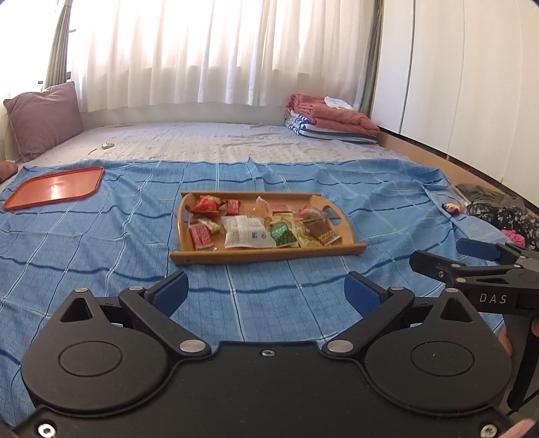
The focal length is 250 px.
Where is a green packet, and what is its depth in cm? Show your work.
Pixel: (281, 233)
Edge pixels: (272, 239), (291, 229)
Size in the image = sqrt((291 - 272)^2 + (239 - 229)^2) = 21 px
True size: about 3.9 cm
Depth = focal length * true size / size in the image = 250 * 3.9 / 21 = 46.4 cm
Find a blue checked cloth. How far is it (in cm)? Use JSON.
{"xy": [101, 236], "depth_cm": 43.0}
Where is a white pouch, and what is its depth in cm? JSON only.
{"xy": [247, 232], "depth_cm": 46.2}
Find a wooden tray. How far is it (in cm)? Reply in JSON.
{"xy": [270, 254], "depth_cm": 43.8}
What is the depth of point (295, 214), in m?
0.607
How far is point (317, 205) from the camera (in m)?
0.643
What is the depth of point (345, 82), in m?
1.732
